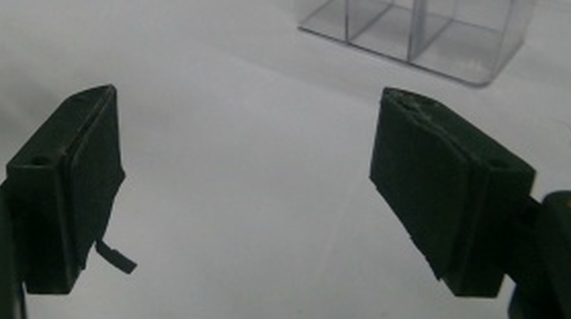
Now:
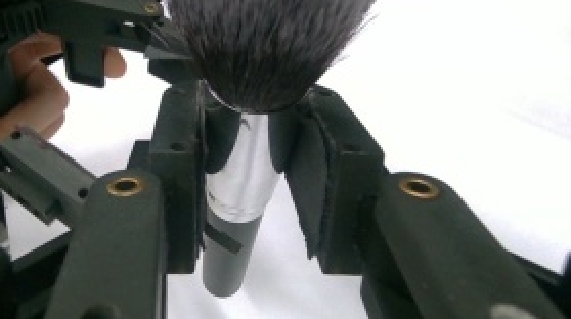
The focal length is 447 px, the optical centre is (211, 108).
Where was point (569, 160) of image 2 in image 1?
[274, 83]
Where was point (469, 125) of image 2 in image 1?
[214, 67]
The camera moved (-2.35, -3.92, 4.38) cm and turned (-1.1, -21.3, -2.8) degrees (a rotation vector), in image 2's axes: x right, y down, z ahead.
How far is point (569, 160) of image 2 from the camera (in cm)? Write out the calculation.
In image 1: (274, 83)
Lens distortion: small
Corrected for the turn = (274, 83) rotated by (1.1, 21.3, 2.8) degrees = (464, 78)
Disparity in x = 464 - 569 = -105 px
Pixels from centre = 464 - 211 = 253 px
Depth = (focal length · move right - pixels from centre · move ahead) / disparity = (447 · (-2.35) - 253 · 4.38) / (-105) = (-1050.45 - 1108.14) / (-105) = -2158.59 / (-105) = 20.6 cm
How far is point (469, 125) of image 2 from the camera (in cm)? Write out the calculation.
In image 1: (214, 67)
Lens distortion: small
Corrected for the turn = (214, 67) rotated by (1.1, 21.3, 2.8) degrees = (391, 59)
Disparity in x = 391 - 469 = -78 px
Pixels from centre = 391 - 211 = 180 px
Depth = (focal length · move right - pixels from centre · move ahead) / disparity = (447 · (-2.35) - 180 · 4.38) / (-78) = (-1050.45 - 788.4) / (-78) = -1838.85 / (-78) = 23.6 cm
